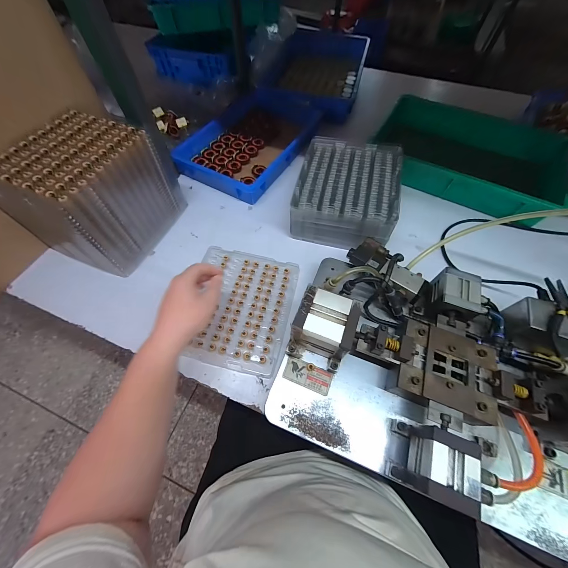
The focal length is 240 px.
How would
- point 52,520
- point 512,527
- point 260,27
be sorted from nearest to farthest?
1. point 52,520
2. point 512,527
3. point 260,27

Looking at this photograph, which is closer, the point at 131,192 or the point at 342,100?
the point at 131,192

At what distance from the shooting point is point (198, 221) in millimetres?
577

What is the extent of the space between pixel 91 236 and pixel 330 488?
20.36 inches

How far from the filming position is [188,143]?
2.072 feet

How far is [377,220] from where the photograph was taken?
45.8 centimetres

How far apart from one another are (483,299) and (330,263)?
0.248m

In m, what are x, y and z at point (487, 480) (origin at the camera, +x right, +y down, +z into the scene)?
(0.226, 0.218, 0.269)

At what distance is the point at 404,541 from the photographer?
256 millimetres

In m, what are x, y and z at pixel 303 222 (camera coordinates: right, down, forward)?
(0.039, -0.126, 0.496)

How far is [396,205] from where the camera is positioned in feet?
1.521

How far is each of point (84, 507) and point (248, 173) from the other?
2.197 ft

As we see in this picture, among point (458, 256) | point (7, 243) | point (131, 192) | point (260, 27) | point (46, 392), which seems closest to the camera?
point (131, 192)

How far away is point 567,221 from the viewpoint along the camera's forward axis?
0.483 meters

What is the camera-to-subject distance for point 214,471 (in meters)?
0.483

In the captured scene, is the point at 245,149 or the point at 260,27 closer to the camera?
the point at 245,149

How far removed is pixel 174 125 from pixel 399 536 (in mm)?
923

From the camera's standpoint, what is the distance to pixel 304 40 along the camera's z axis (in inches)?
39.45

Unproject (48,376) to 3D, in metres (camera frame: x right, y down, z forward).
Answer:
(-1.029, 0.402, 1.055)

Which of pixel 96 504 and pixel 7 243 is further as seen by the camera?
pixel 7 243

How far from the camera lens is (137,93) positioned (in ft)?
1.539

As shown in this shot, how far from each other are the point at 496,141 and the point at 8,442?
1.886 m

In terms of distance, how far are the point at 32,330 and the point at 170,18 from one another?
1.429m
